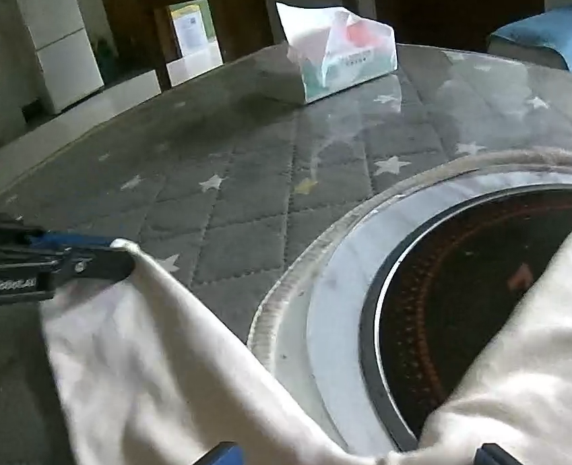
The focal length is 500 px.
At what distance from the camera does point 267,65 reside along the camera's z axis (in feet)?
1.62

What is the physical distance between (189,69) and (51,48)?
123.0 centimetres

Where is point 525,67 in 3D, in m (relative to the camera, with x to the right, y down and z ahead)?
(0.250, -0.193, 0.486)

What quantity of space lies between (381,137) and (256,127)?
126mm

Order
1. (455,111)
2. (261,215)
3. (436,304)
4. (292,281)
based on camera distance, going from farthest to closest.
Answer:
(455,111) → (261,215) → (292,281) → (436,304)

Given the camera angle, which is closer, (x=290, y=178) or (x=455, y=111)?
(x=290, y=178)

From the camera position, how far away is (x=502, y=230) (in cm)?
26.4

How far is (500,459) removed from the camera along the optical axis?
0.11m

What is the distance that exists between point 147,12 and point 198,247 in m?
2.67

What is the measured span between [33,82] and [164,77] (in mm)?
2156

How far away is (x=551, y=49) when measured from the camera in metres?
1.02

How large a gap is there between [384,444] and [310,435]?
0.03 meters

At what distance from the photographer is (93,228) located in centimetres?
37.3

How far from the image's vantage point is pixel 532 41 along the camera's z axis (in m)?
1.06

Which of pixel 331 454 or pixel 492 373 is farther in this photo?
pixel 492 373

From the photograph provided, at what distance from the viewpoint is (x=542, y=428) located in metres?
0.15

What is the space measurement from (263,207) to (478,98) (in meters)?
0.23

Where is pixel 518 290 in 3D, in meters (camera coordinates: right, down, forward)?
(0.113, 0.026, 0.225)

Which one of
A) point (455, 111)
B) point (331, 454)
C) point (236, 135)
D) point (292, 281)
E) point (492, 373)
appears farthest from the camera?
point (236, 135)

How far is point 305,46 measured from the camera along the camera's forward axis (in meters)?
0.46

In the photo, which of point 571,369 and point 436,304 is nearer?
point 571,369

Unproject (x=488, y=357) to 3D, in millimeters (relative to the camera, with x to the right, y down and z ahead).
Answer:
(81, 49, 184)

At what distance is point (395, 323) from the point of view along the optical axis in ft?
0.74
